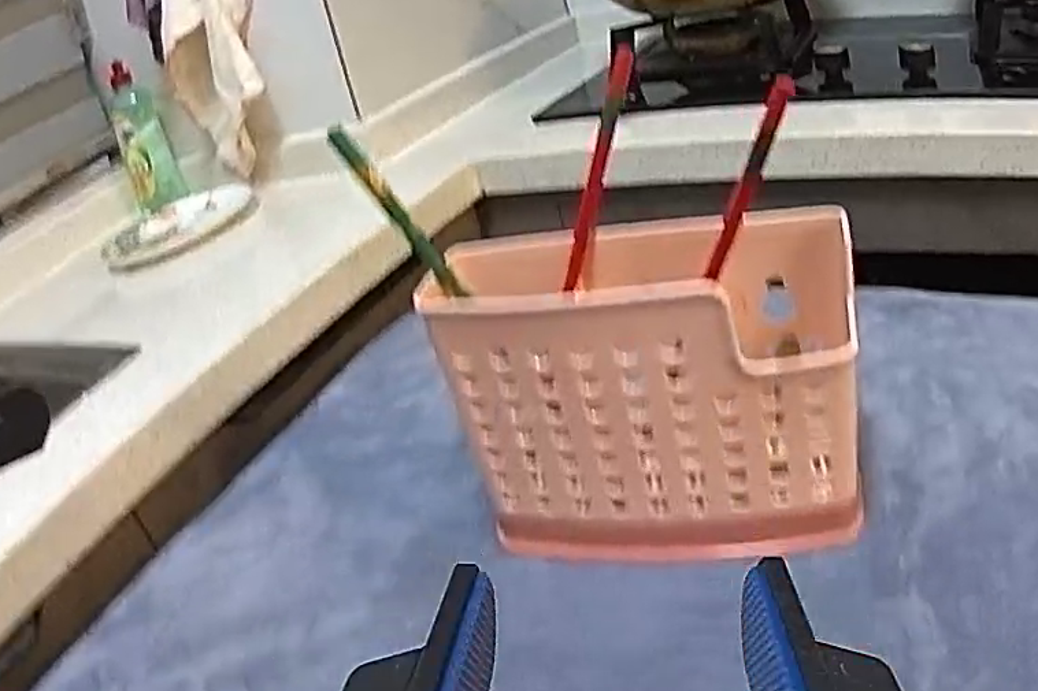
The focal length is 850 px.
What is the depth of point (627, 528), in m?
0.407
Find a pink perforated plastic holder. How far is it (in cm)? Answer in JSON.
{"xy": [653, 415], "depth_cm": 36.5}
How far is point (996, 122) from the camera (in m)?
0.679
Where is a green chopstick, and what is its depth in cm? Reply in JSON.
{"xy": [441, 267], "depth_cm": 38.4}
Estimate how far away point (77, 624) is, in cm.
46.5
